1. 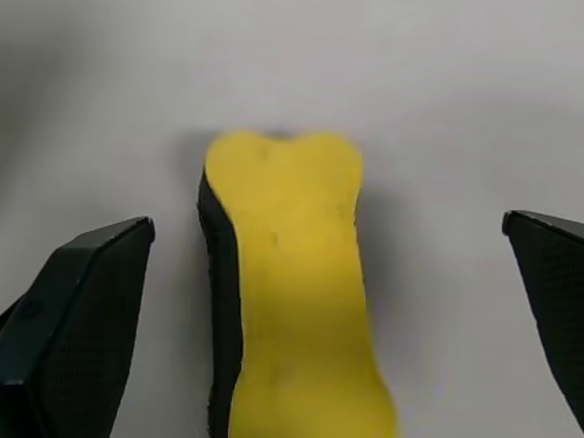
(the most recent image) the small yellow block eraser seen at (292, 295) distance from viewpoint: 11 centimetres.
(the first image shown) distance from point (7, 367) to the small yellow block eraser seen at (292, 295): 6 centimetres.
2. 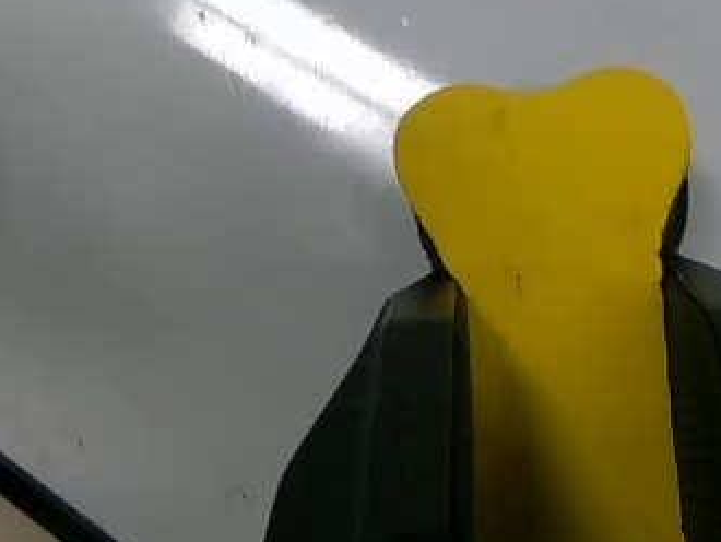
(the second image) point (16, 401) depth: 13 centimetres.
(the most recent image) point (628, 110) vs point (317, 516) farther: Point (628, 110).
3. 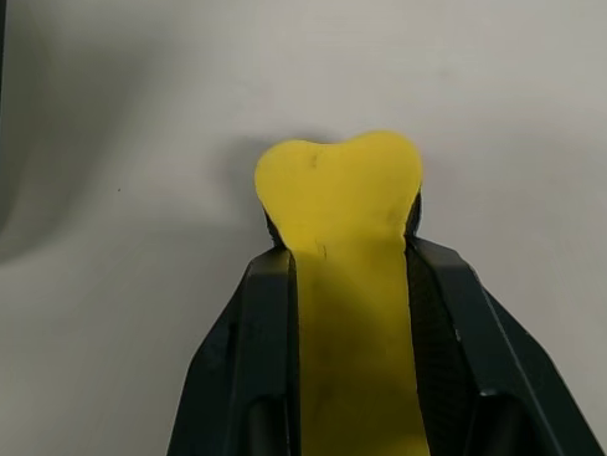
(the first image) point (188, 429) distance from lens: 11 centimetres.
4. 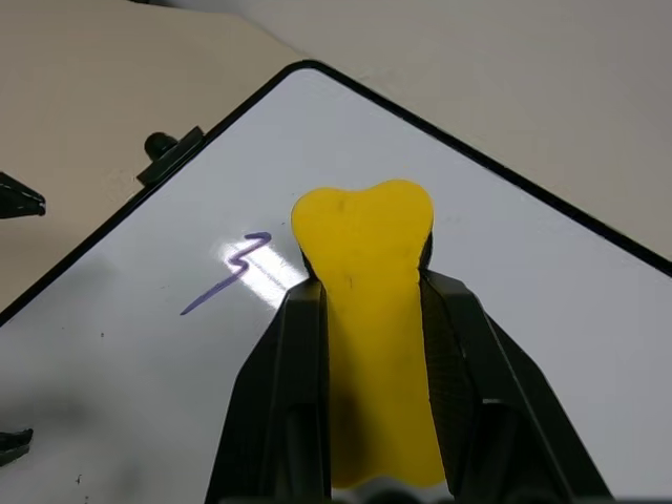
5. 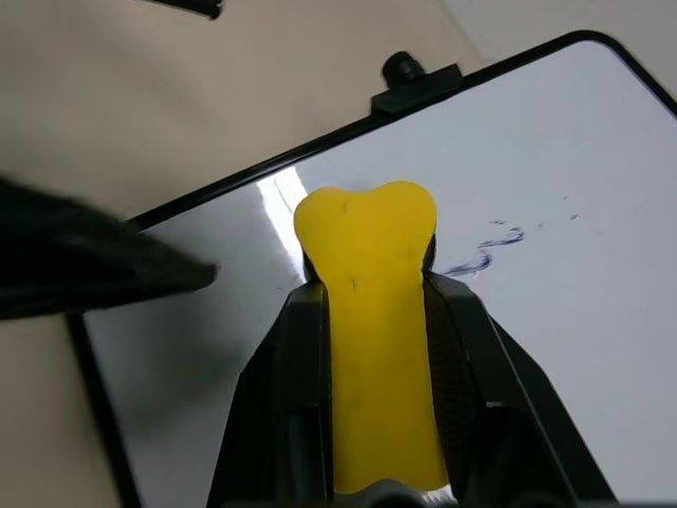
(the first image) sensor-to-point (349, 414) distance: 10 centimetres.
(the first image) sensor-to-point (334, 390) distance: 10 centimetres.
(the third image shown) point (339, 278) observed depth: 9 centimetres.
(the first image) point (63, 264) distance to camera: 7 centimetres.
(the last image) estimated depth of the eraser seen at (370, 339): 9 centimetres.
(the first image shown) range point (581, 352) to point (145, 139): 10 centimetres.
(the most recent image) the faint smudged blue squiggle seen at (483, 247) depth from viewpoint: 12 centimetres.
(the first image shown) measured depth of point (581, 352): 8 centimetres.
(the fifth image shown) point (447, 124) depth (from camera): 14 centimetres.
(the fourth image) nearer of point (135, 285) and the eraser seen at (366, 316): The eraser seen at (366, 316).
